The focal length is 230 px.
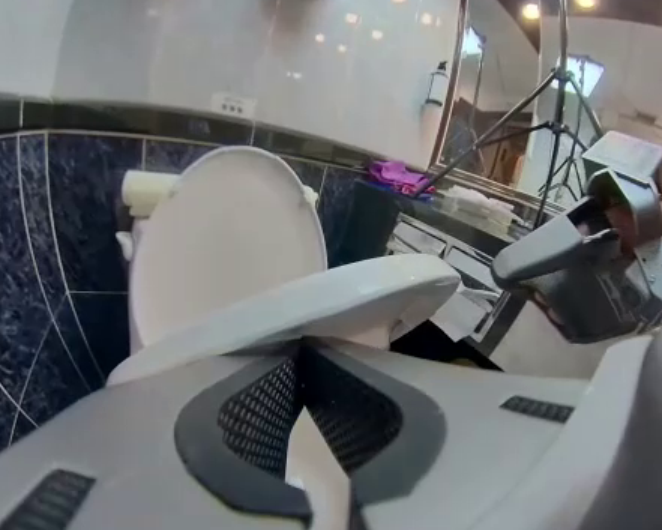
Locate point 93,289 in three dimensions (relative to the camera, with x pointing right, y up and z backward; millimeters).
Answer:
(-603, -92, -413)

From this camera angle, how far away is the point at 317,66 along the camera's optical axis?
16.91 inches

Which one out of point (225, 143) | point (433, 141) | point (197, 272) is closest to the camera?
point (197, 272)

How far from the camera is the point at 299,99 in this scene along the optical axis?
1.494ft

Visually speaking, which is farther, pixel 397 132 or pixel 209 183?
pixel 397 132

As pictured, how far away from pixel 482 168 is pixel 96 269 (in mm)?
1352

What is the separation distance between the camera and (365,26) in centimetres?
41.9

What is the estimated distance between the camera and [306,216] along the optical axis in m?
0.404

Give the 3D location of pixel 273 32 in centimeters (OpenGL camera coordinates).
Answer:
(-11.3, 51.3, -33.5)

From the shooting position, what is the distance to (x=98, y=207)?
337 millimetres

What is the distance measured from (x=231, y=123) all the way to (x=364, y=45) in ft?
1.422

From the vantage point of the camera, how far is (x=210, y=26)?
0.871 feet

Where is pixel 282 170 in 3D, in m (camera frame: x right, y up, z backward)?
(-0.079, 0.157, -0.350)

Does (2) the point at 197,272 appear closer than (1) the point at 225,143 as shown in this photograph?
Yes

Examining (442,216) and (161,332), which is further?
(442,216)

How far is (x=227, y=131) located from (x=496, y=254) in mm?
611

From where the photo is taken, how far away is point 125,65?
224 millimetres

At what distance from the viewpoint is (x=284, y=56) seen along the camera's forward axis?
379 millimetres

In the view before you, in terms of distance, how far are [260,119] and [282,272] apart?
354 mm

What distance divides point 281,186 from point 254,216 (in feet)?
0.227

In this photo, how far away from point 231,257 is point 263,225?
76 mm

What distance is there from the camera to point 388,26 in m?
0.446

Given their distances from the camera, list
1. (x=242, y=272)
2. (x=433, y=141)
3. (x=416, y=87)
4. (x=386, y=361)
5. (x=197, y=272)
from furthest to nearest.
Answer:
(x=433, y=141) → (x=416, y=87) → (x=242, y=272) → (x=197, y=272) → (x=386, y=361)
